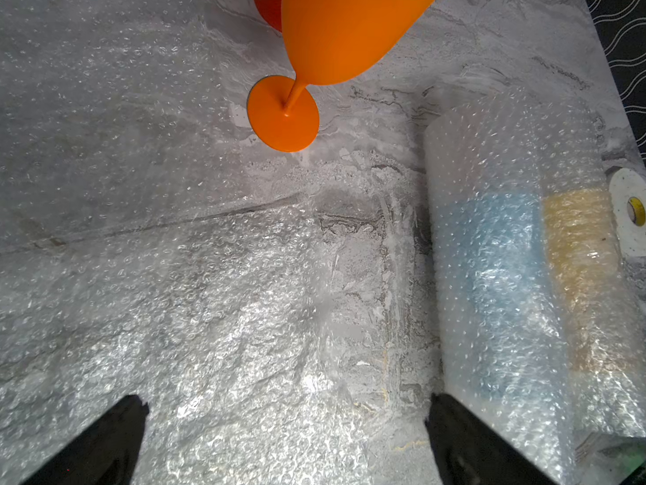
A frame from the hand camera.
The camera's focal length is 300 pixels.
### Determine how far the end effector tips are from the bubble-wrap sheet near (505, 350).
234 mm.

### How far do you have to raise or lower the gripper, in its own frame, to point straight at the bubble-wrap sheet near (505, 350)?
93 mm down.

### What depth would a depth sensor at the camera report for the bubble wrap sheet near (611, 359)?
286 mm.

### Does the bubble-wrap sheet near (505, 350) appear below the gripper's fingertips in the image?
No.

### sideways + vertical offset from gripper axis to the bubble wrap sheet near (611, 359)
309 mm to the right; 130 mm down.

